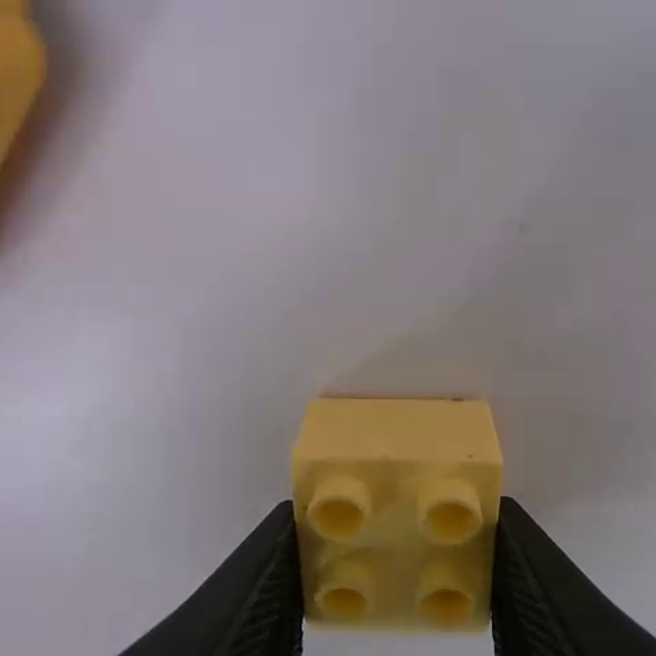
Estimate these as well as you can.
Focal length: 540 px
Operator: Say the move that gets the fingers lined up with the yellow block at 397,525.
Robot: The offset is 0 millimeters left and 12 millimeters up.
